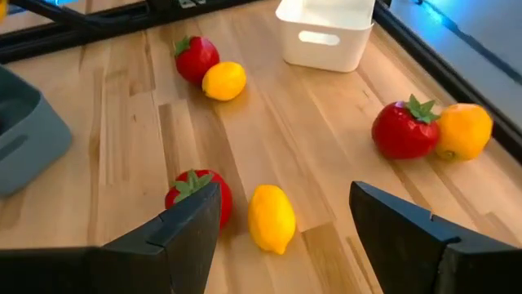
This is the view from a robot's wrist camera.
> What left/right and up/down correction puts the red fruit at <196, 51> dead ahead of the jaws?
11cm left / 5cm up
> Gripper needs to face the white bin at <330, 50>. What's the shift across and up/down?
8cm right / 5cm up
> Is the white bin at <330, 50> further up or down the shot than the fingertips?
up
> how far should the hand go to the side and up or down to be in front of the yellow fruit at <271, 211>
1cm left / 9cm down
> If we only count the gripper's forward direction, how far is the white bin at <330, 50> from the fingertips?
31cm
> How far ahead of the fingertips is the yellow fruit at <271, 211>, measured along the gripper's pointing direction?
12cm
